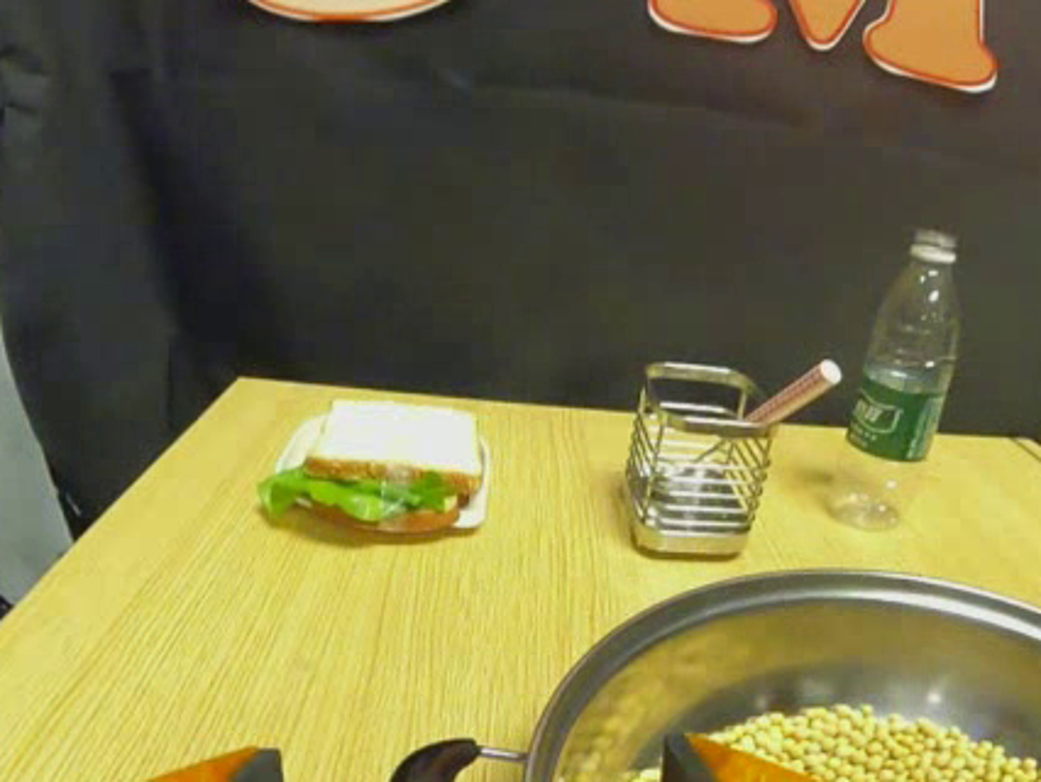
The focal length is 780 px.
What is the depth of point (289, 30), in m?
0.655
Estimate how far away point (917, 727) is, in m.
0.274
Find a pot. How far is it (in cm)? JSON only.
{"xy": [792, 639], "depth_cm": 29.5}
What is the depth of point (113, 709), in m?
0.285
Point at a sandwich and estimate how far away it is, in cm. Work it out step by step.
Position in the image: (389, 467)
Endpoints: (302, 459), (482, 475)
Size in the image = sqrt((482 - 302)^2 + (475 - 459)^2) = 181 px
Actual size ≈ 10.7 cm
Distance = focal length * actual size / size in the image = 780 * 10.7 / 181 = 46.1 cm
